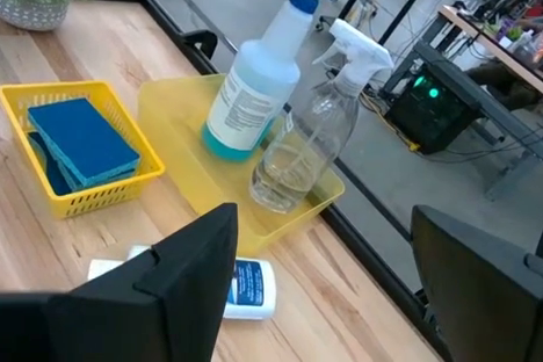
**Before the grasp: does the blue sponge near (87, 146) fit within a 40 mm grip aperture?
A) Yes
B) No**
B)

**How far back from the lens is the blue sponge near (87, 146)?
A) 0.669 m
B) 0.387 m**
B)

